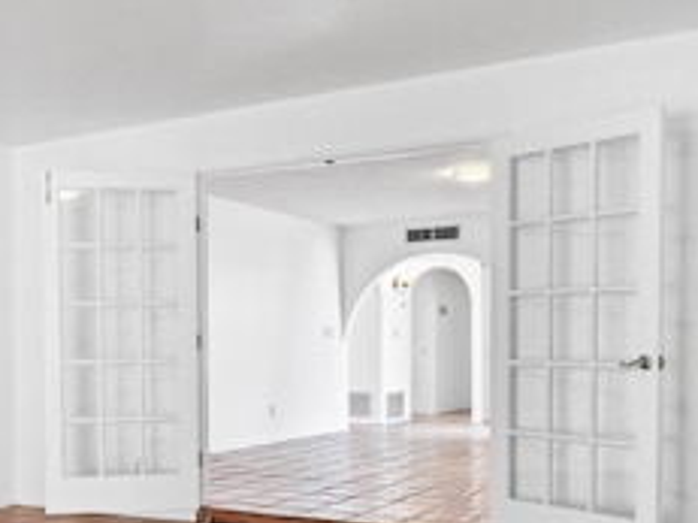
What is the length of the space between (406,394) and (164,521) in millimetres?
7503

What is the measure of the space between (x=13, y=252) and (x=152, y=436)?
65.4 inches

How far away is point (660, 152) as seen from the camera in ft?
13.8

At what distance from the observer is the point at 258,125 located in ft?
18.1

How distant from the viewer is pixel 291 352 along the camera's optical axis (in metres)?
9.99

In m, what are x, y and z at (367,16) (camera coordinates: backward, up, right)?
(-4.11, 1.03, 0.05)

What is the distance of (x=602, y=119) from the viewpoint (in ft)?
14.5

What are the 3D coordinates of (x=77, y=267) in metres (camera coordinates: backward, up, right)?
(-5.74, -0.04, -1.76)

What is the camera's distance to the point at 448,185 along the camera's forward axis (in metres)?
8.70

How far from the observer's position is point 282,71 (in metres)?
4.85

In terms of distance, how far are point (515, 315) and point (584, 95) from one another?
1107 millimetres

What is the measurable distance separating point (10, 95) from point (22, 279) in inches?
61.9

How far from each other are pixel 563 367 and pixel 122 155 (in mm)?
3080

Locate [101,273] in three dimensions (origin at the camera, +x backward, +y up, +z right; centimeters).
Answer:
(-574, -8, -160)

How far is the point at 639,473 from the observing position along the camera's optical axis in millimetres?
4119

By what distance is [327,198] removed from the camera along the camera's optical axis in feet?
29.6

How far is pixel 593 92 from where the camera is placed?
4.69m

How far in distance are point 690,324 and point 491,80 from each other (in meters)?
1.55
